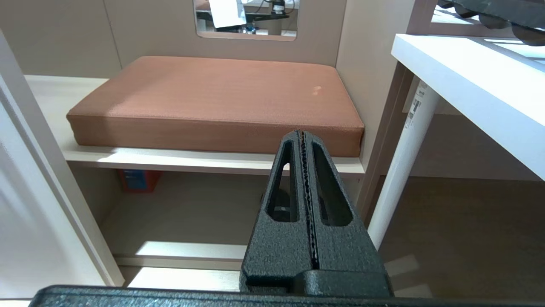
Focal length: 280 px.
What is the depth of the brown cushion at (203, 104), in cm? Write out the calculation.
Physical size ≈ 64.4 cm
Opposite edges: (83, 98), (357, 112)
Size in the image = √((357 - 83)² + (112 - 98)²) = 274 px
Distance = focal length · physical size / size in the image = 280 · 64.4 / 274 = 65.8 cm
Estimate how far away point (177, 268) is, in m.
0.828
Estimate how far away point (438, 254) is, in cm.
92.1
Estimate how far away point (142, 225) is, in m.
0.873
